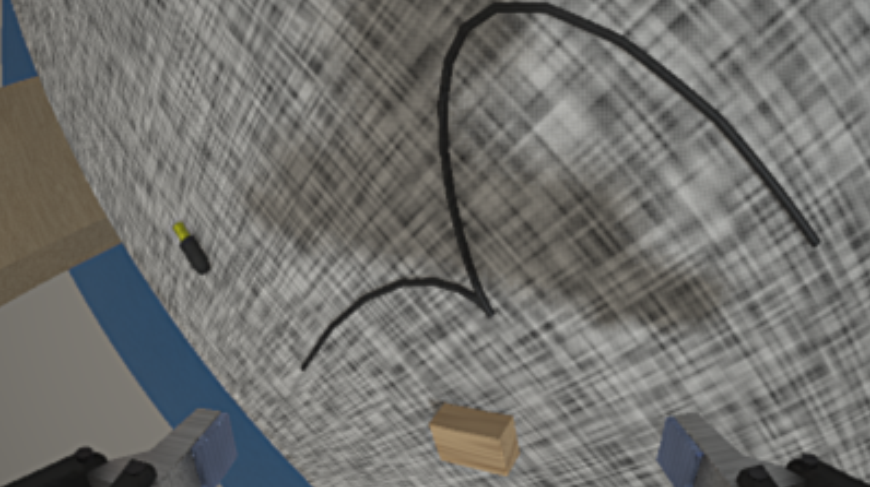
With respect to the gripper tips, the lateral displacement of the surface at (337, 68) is 45 millimetres to the left.
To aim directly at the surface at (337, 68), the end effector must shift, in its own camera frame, up.
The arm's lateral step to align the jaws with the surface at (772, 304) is 110 millimetres to the right.
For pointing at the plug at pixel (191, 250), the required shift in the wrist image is up.
